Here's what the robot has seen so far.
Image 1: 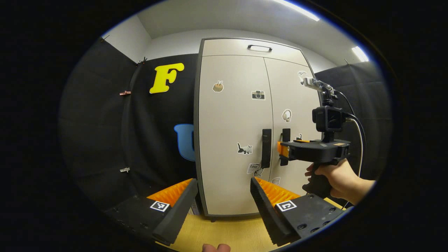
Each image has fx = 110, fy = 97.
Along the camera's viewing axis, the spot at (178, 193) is 99 millimeters out.
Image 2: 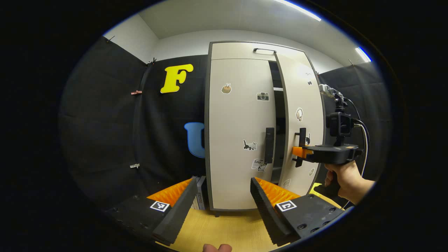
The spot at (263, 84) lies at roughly 399 millimeters from the camera.
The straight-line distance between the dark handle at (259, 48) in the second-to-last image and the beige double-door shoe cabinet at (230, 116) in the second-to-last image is 394 millimeters.
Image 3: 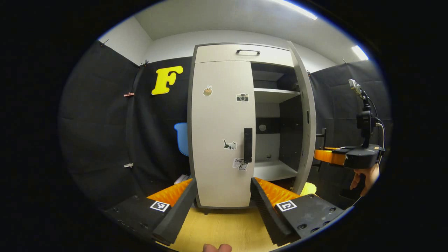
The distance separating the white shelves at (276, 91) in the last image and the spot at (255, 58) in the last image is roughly 214 millimeters.
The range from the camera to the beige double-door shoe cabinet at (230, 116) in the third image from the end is 373 millimeters.
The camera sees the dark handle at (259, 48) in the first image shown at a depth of 366 millimeters.
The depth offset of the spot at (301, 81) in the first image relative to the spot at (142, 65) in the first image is -351 millimeters.
